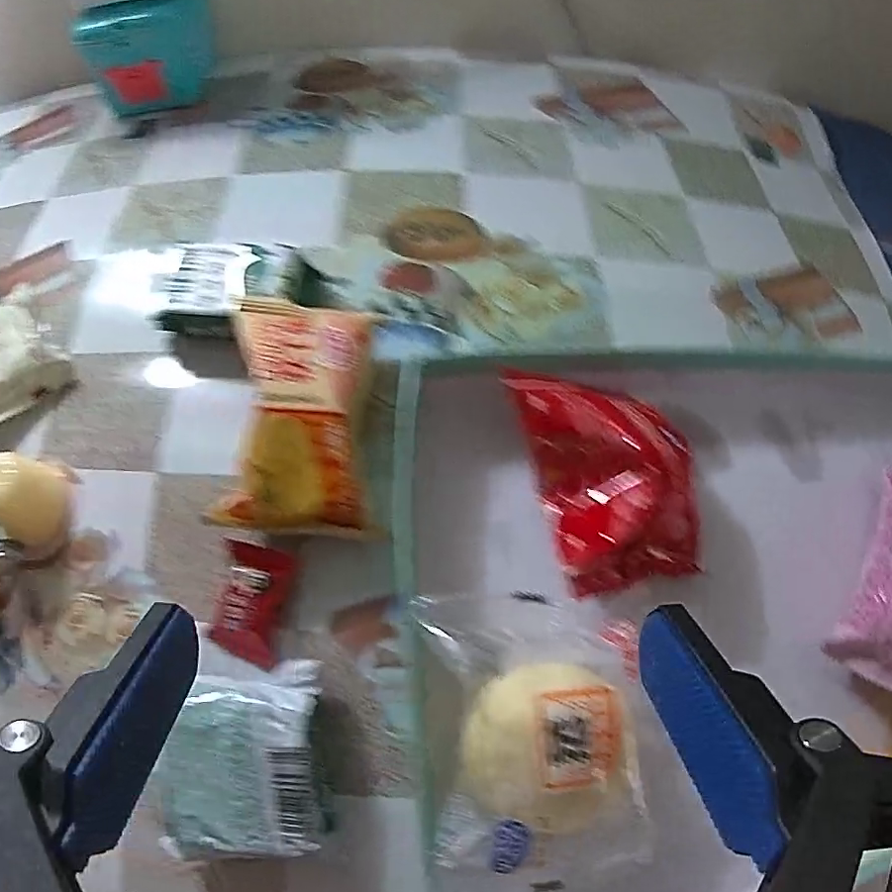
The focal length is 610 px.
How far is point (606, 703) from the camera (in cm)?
16.3
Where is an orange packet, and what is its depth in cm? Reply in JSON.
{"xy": [304, 425], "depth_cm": 21.0}
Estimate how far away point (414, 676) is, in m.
0.188
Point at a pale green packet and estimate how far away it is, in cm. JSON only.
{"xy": [245, 761], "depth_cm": 17.1}
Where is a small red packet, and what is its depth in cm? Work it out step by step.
Pixel: (251, 600)
Opposite edges: (218, 598), (287, 610)
Size in pixels = √((287 − 218)² + (610 − 598)²) = 70 px
Real size ≈ 2.6 cm
Distance = focal length × real size ÷ size in pixels = 610 × 2.6 ÷ 70 = 22.7 cm
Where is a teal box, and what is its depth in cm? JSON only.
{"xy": [146, 39], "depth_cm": 29.3}
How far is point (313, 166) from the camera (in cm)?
32.1
